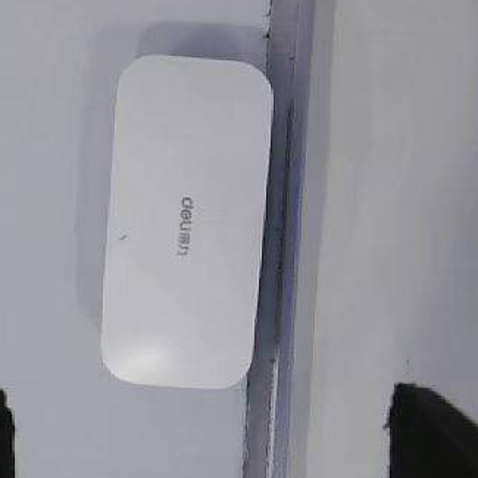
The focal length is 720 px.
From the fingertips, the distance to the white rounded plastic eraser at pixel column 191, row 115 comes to 183mm.
